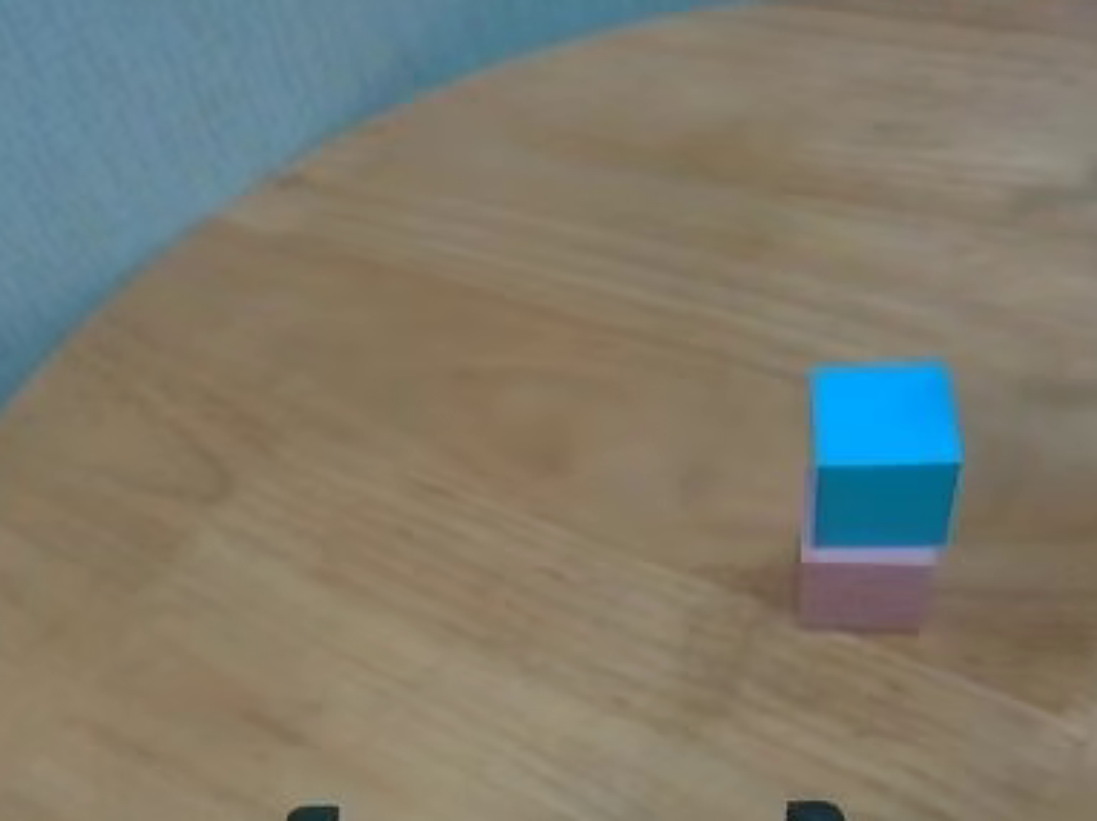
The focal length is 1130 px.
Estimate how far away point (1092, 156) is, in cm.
37.0
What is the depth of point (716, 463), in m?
0.33
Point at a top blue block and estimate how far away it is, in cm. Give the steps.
Location: (880, 414)
Endpoints: (811, 417), (954, 413)
Size in pixels = √((954 − 811)² + (417 − 413)²) = 143 px
Actual size ≈ 3.0 cm
Depth = focal length × actual size / size in pixels = 1130 × 3.0 / 143 = 23.7 cm
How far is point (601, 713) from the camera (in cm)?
28.3
